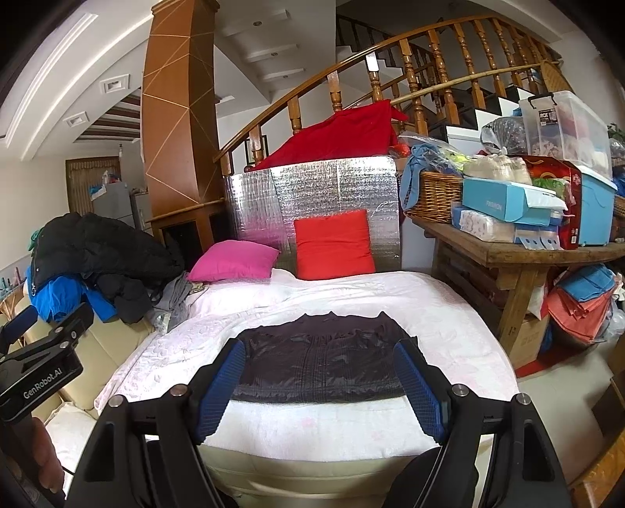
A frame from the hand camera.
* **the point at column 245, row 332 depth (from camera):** 0.687 metres.
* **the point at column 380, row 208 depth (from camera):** 1.281 metres.
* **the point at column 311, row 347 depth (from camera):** 0.579 metres.
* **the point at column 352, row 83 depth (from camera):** 3.404 metres.
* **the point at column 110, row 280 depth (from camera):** 0.648 metres.
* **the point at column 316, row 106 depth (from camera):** 3.663 metres.
